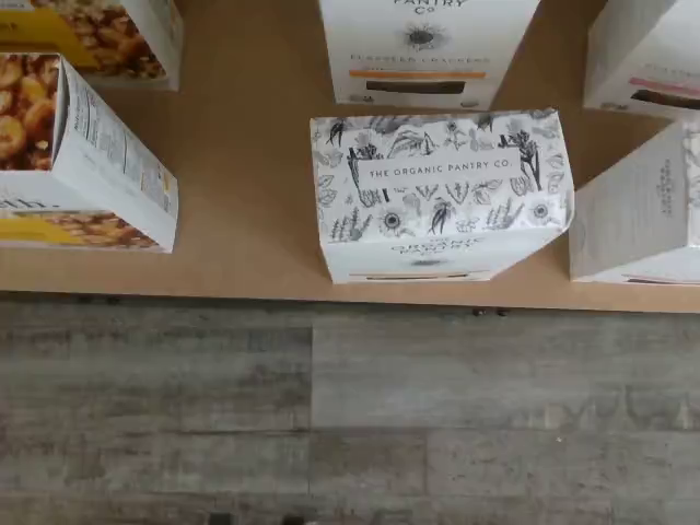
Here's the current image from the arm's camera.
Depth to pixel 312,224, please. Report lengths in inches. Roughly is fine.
From where the picture was taken, pixel 312,224 is about 20in away.

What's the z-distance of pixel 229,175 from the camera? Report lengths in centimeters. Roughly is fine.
Relative to the camera, pixel 229,175 sits at a depth of 51cm.

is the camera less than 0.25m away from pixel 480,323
No.

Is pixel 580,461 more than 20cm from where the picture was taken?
Yes.

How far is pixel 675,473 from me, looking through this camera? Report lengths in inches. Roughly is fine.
The camera sees pixel 675,473 at a depth of 21in.

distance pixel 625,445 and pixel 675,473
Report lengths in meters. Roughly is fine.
The direct distance between pixel 625,445 and pixel 675,473 works out to 0.05m.

